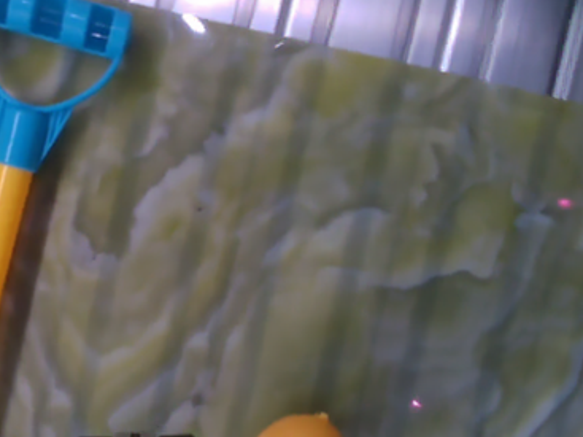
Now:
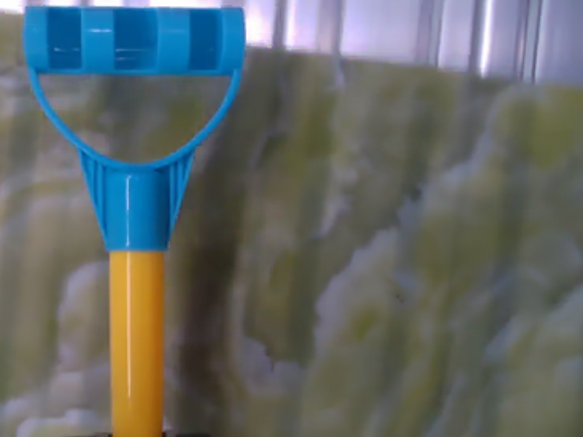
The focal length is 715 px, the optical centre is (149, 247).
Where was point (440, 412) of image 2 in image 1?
[225, 304]
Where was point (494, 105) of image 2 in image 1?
[291, 63]
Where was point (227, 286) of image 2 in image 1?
[65, 190]
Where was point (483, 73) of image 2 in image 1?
[287, 35]
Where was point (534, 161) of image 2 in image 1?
[317, 110]
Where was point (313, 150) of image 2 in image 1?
[142, 85]
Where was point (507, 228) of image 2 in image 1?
[291, 162]
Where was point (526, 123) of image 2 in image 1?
[314, 79]
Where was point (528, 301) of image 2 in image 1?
[301, 222]
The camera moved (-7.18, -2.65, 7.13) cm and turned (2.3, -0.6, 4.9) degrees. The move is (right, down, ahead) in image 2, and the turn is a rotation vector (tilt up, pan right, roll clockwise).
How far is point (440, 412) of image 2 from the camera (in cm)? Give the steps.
Match in image 1: (225, 304)
Lens distortion: small
Without the rotation = (225, 304) rotated by (-2.3, 0.6, -4.9) degrees = (239, 326)
Shift in x = 239 - 440 = -201 px
Pixels from centre = 239 - 149 = 90 px
Depth = (focal length · move right - pixels from centre · move ahead) / shift = (715 · (-7.18) - 90 · 7.13) / (-201) = (-5133.7 - 641.7) / (-201) = -5775.4 / (-201) = 28.7 cm
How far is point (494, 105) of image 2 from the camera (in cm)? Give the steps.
Match in image 1: (291, 63)
Lens distortion: small
Without the rotation = (291, 63) rotated by (-2.3, 0.6, -4.9) degrees = (282, 81)
Shift in x = 282 - 494 = -212 px
Pixels from centre = 282 - 149 = 133 px
Depth = (focal length · move right - pixels from centre · move ahead) / shift = (715 · (-7.18) - 133 · 7.13) / (-212) = (-5133.7 - 948.29) / (-212) = -6081.99 / (-212) = 28.7 cm
